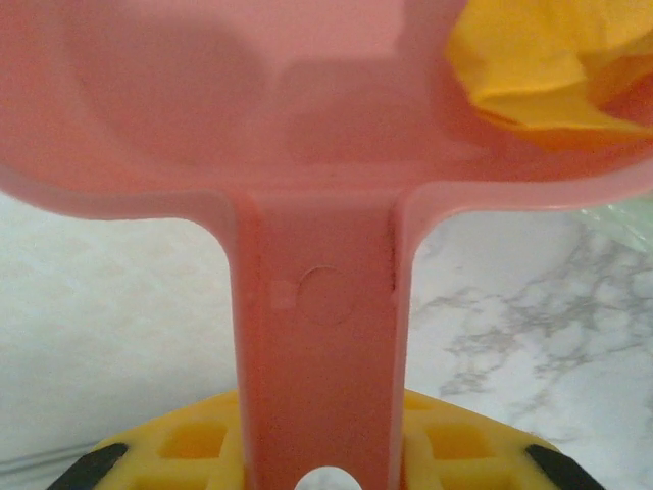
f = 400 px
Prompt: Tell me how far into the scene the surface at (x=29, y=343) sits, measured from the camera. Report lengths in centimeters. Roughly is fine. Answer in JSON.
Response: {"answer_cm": 40}

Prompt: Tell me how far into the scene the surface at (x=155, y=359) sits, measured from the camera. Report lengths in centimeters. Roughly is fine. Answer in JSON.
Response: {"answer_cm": 54}

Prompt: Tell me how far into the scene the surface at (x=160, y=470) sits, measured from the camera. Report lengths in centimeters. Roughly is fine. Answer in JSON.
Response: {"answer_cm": 5}

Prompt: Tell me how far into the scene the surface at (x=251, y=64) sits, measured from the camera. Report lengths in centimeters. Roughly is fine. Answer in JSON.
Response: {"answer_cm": 9}

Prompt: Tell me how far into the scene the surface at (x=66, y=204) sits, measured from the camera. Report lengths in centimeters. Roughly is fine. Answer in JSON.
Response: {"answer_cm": 6}

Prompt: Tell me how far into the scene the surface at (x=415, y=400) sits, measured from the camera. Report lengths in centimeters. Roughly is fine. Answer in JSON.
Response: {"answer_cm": 8}

